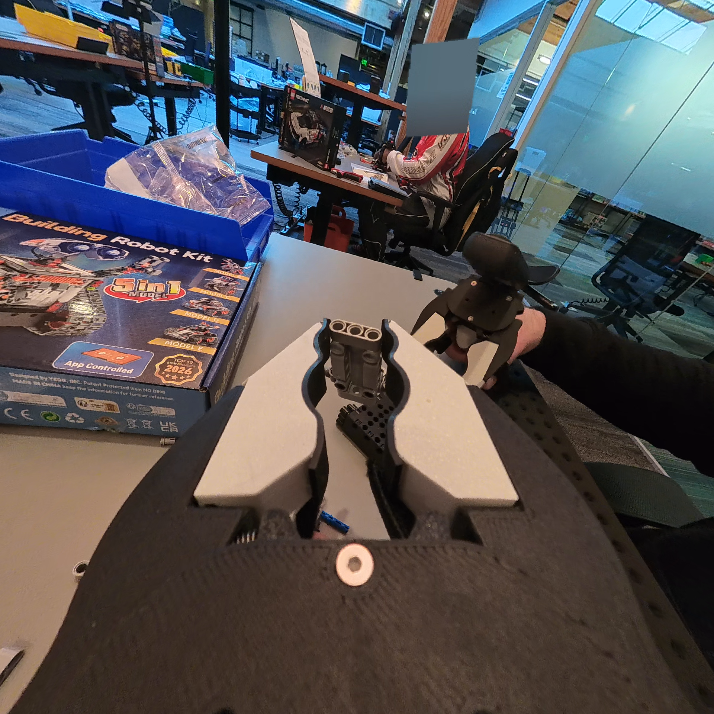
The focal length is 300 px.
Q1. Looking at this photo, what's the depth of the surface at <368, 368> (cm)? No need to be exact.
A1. 14 cm

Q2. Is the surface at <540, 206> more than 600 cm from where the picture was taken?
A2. no

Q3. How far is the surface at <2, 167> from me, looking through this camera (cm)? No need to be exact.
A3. 30 cm

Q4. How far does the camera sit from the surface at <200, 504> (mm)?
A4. 62 mm

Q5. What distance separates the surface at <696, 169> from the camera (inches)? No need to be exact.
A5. 65 in

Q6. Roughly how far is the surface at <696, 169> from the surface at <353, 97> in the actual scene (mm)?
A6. 2116 mm

